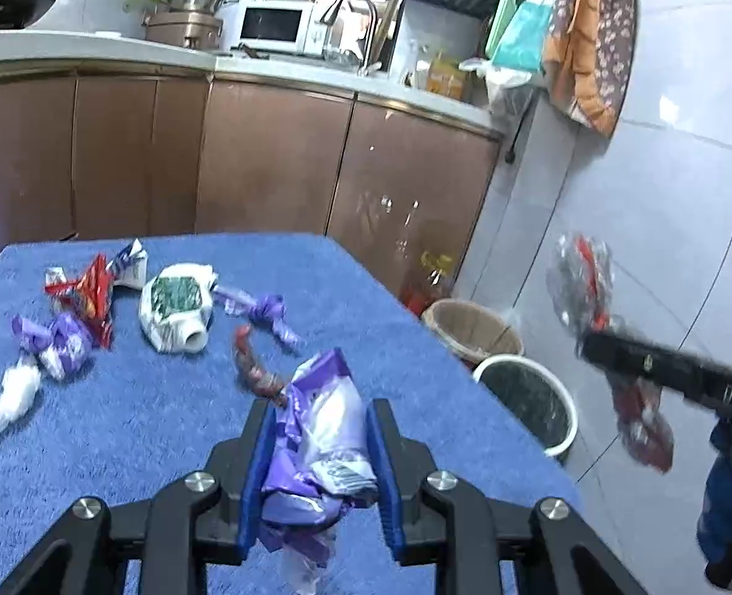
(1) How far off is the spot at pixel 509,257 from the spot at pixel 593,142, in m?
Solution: 0.411 m
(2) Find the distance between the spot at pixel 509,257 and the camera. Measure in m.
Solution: 1.036 m
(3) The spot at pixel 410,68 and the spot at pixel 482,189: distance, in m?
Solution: 0.710 m
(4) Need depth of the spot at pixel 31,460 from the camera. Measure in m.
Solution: 0.187 m
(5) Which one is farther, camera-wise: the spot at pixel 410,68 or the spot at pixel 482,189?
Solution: The spot at pixel 410,68
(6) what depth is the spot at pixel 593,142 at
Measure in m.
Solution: 0.776 m
